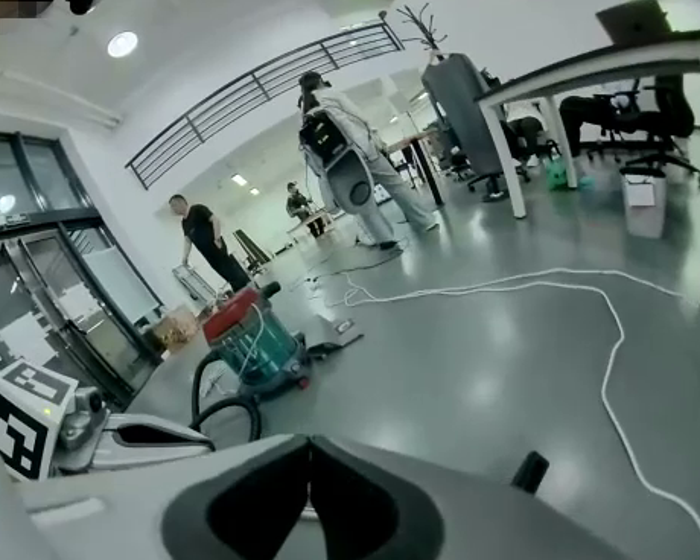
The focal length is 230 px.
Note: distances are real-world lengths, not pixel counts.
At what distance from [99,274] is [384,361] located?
3906 mm

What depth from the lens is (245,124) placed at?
3914 mm

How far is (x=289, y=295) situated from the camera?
207.8cm

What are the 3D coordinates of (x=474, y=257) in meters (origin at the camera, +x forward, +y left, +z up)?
(1.181, -0.649, 0.129)

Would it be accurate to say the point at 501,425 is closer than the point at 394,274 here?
Yes

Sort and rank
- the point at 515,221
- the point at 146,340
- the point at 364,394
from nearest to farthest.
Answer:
the point at 364,394
the point at 515,221
the point at 146,340

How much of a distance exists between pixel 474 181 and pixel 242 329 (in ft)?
9.060

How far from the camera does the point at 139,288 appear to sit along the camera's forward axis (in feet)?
9.313

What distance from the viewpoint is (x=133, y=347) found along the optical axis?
214.4cm

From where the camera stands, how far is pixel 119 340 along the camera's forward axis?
6.511ft

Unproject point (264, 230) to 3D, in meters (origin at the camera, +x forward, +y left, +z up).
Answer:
(6.532, 2.492, 1.528)

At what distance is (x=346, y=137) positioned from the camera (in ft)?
5.059

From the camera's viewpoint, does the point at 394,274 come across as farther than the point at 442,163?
No

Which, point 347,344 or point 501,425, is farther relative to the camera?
point 347,344

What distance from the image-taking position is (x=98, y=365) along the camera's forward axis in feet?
4.881

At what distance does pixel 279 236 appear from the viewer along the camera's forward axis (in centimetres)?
664.1

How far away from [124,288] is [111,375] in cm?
153.0

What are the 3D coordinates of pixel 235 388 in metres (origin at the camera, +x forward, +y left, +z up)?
(1.016, 0.598, -0.564)

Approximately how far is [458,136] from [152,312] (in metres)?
4.551

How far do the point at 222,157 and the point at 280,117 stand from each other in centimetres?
136.0

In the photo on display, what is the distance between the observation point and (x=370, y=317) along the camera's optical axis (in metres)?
1.121

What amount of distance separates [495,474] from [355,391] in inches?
18.99

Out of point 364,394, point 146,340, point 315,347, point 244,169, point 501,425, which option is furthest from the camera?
point 244,169
